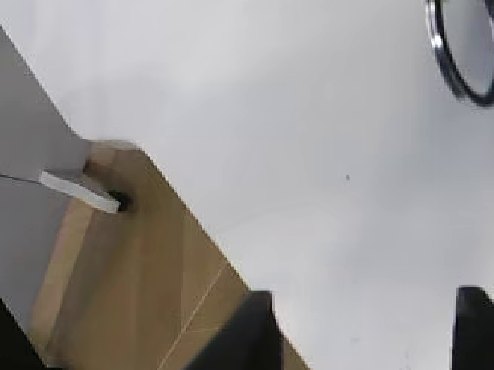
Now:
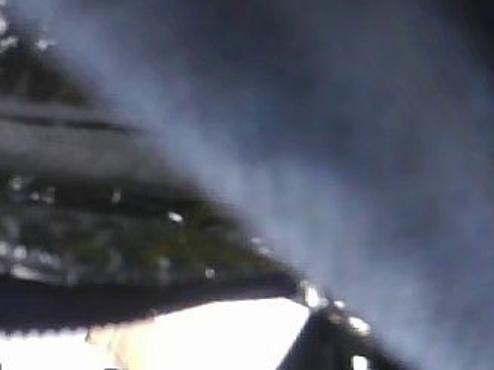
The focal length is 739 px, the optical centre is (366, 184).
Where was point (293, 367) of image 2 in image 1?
on the gripper
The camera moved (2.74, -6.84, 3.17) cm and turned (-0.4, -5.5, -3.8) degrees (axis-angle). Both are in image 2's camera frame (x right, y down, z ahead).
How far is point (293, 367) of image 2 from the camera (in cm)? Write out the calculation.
Match in image 1: it moves with the camera, so can't triangulate
Depth by eye ≈ 9.2 cm
